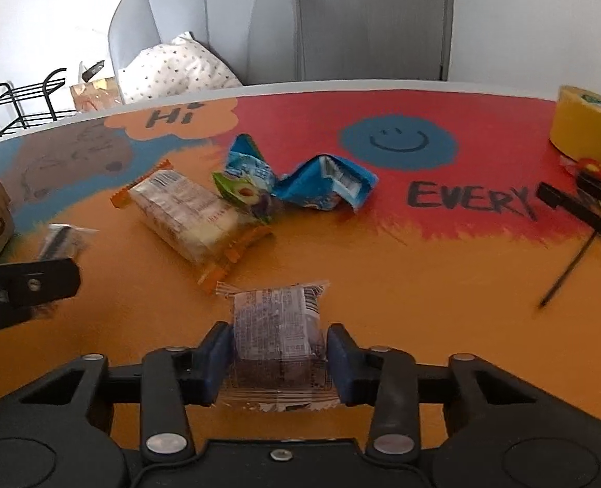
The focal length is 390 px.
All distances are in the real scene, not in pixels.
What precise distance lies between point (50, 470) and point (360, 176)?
20.5 cm

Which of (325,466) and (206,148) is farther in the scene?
(206,148)

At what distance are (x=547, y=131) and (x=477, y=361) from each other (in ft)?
1.061

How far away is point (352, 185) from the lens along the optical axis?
22.0 cm

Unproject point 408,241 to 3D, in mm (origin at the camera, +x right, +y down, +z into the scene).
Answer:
(61, -2, 213)

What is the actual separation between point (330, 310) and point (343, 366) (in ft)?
0.265

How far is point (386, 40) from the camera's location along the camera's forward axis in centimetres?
162.1

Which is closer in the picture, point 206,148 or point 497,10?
point 206,148

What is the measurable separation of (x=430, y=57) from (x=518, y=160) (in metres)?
1.685

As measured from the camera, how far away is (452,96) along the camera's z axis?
1.184ft

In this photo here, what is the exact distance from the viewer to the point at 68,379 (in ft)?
0.242

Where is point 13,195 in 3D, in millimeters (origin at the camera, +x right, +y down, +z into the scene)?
(-267, -45, 286)

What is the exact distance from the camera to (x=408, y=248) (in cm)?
20.9

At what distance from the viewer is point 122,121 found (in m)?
0.367

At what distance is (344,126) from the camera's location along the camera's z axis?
31.5 centimetres

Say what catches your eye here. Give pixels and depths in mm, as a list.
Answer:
- small brownish packet (278, 333): 132 mm

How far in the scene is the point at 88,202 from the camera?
262 millimetres

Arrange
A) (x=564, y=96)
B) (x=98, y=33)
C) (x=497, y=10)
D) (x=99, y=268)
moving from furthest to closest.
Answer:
(x=98, y=33)
(x=497, y=10)
(x=564, y=96)
(x=99, y=268)
